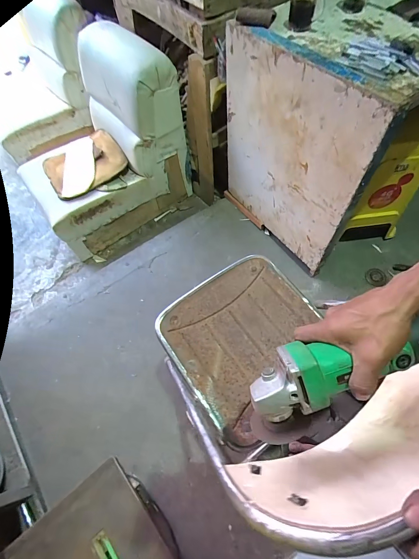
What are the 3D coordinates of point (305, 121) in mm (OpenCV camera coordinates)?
(271, -444, 783)

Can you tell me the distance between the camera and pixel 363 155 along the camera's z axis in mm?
702

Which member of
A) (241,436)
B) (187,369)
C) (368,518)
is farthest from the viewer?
(187,369)

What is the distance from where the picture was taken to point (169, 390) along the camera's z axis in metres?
1.049

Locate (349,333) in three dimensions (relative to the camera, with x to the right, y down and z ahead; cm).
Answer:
(15.4, 6.0, 30.6)

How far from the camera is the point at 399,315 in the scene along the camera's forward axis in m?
0.285

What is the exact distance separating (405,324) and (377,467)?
0.173 m

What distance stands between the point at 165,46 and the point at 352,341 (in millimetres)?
1505

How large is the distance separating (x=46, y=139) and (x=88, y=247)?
0.723 meters

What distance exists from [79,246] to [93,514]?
3.376 feet

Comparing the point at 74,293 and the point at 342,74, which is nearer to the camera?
the point at 342,74

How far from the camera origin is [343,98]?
668 millimetres

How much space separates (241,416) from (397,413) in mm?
320

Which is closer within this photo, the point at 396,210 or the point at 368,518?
the point at 368,518

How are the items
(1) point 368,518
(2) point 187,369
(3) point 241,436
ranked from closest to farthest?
(1) point 368,518, (3) point 241,436, (2) point 187,369

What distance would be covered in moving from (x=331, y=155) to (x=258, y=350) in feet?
1.918

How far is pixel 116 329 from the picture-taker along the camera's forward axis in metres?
1.117

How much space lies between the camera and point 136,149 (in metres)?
1.175

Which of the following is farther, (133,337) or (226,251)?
(226,251)

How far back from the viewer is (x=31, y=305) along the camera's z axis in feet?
4.295

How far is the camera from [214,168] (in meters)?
1.338

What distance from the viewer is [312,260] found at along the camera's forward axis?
3.695 feet

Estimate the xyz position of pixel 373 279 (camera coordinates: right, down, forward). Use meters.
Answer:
(0.703, -0.001, 1.191)
